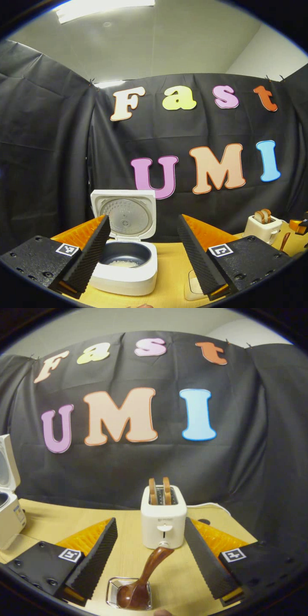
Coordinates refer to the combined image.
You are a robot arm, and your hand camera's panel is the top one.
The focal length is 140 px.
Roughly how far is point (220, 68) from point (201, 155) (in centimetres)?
211.1

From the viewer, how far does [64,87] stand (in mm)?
669

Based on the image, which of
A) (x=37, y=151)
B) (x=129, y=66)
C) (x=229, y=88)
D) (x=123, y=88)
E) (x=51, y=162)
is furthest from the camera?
(x=129, y=66)

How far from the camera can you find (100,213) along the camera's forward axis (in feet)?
1.448

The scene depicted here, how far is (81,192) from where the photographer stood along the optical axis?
29.53 inches

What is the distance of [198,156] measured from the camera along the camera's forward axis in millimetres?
736

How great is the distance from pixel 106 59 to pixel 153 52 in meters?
0.713

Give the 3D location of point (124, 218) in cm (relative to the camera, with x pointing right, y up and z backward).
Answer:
(-10.6, -27.4, -44.9)

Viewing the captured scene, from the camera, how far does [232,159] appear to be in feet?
2.313

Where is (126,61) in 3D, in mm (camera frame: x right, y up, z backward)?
(-382, 1599, -1608)

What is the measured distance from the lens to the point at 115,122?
953mm

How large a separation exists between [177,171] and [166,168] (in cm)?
6.6

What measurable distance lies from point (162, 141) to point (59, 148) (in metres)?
0.618

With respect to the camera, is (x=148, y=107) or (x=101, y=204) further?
(x=148, y=107)

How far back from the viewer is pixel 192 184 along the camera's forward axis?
2.399 feet

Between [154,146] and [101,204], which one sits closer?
[101,204]

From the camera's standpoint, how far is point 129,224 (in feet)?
1.476
